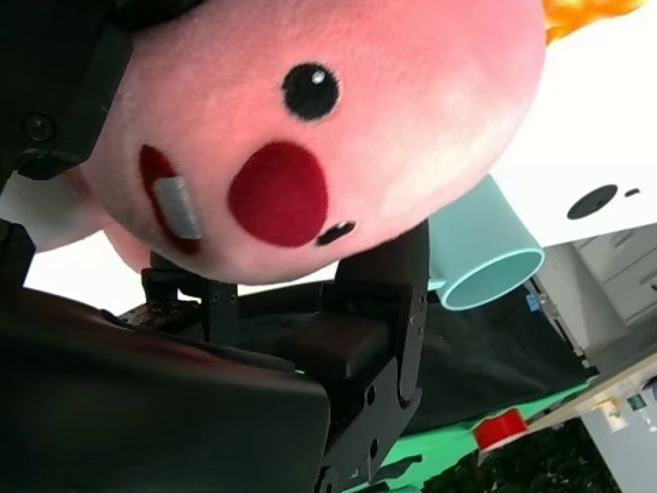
Can you tell if point 555,393 is more than 1300 mm away from the camera? True or false? False.
Which one's nearer, point 544,465 or point 335,365? Point 335,365.
Is point 612,292 farther from the camera than point 115,277, or is it the other way around? Point 612,292.
Along the viewing direction, how far away is point 200,81? Roughly is fine. 79 mm.
distance point 544,465 and point 555,393
Roughly is fine. 4023 mm.
